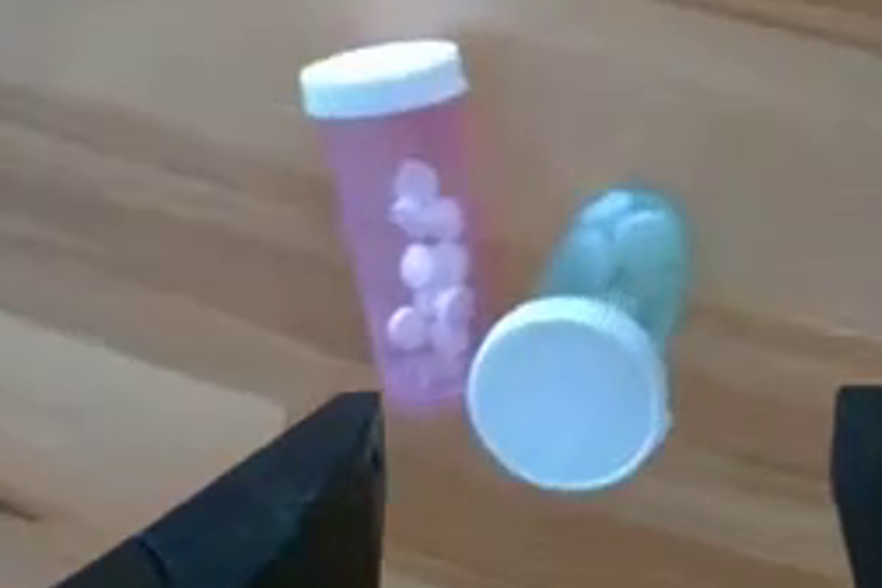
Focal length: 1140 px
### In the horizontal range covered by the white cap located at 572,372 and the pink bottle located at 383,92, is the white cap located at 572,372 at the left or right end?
right

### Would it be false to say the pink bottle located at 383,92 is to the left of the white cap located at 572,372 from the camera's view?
no

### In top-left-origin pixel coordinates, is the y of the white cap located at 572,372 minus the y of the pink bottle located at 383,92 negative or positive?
positive

